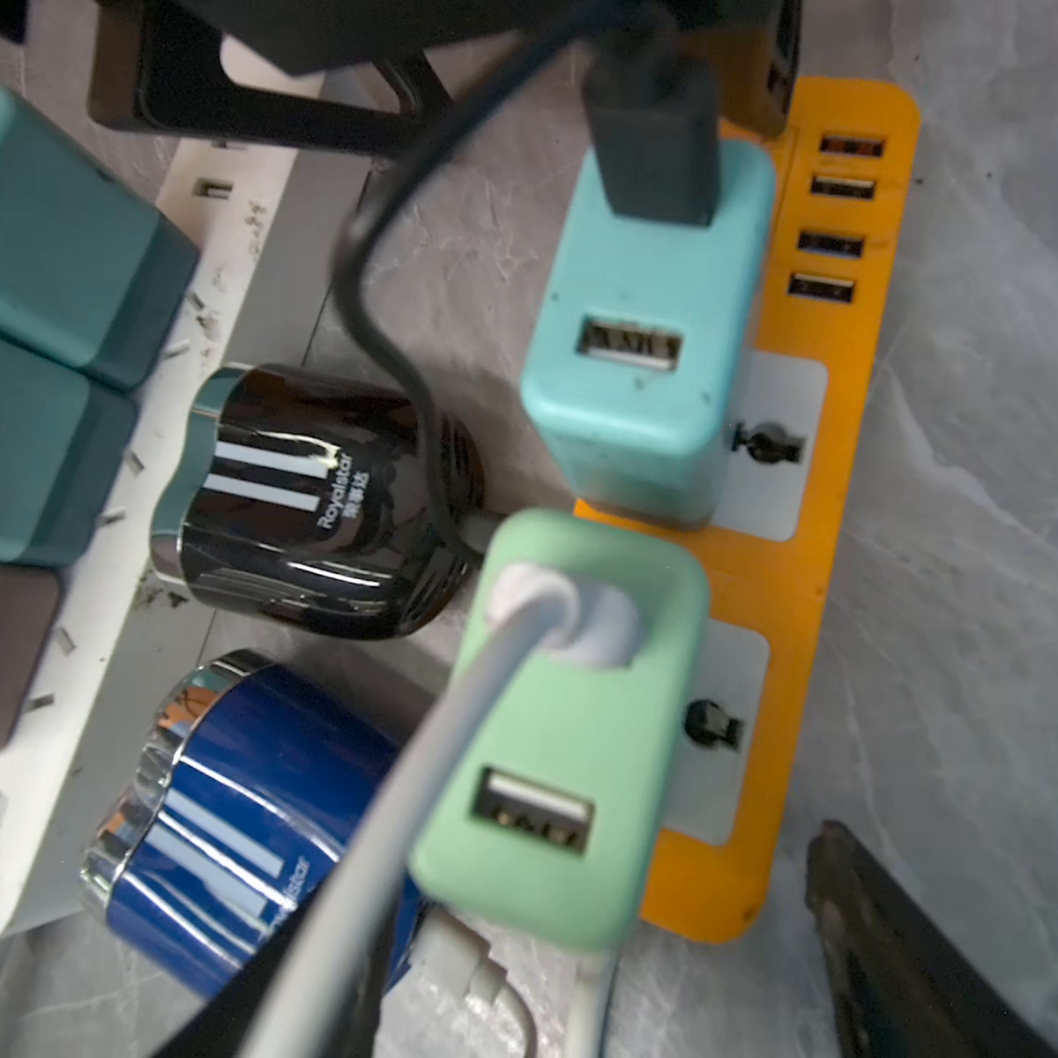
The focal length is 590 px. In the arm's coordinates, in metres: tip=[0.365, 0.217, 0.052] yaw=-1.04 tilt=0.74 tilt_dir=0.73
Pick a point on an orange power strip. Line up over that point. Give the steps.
Orange power strip: pixel (845, 145)
Going straight down, the gripper lands at: (639, 809)
Offset right in the image ≈ 0.049 m
Offset up in the image ≈ 0.128 m
Image right, in the arm's axes = (cos(yaw), sin(yaw)) = (cos(-1.04), sin(-1.04)) = (0.506, -0.862)
Image up, in the arm's axes = (-sin(yaw), cos(yaw)) = (0.862, 0.506)
Move = offset right · image right + offset up · image up = 0.049 · (0.506, -0.862) + 0.128 · (0.862, 0.506) = (0.135, 0.023) m
Goal = tip + move = (0.365, 0.217) + (0.135, 0.023) = (0.500, 0.240) m
Distance to move = √(0.135² + 0.023²) = 0.137 m
Lined up already (within 0.02 m)? 0.137 ≥ 0.02, so no
